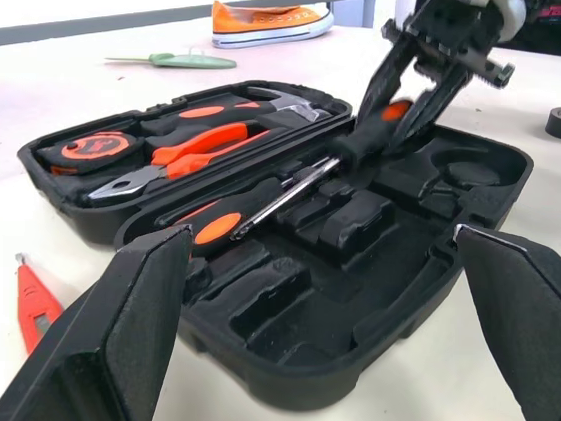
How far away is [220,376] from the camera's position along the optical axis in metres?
0.148

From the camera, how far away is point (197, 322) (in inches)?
5.63

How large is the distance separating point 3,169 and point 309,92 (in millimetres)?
252

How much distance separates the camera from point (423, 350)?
15.7 centimetres

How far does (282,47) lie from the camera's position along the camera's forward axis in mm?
664

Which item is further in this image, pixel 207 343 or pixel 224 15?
pixel 224 15

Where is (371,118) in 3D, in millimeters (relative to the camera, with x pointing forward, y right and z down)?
(279, 64, -65)

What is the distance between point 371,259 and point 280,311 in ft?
0.189

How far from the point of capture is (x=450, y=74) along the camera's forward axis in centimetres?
25.7

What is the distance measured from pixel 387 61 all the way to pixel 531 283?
23.7 cm

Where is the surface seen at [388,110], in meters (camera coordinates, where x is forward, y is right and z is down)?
(0.281, 0.077, -0.071)

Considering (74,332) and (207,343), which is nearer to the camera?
(74,332)

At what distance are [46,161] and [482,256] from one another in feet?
0.883

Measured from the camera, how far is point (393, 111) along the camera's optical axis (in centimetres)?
28.0

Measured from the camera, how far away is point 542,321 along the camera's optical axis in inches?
2.68

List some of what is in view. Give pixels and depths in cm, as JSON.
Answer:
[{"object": "black tool case", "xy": [303, 278], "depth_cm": 18.1}, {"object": "tape measure", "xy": [94, 150], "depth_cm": 27.2}]

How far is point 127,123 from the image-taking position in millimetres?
320

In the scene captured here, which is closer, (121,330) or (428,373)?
(121,330)
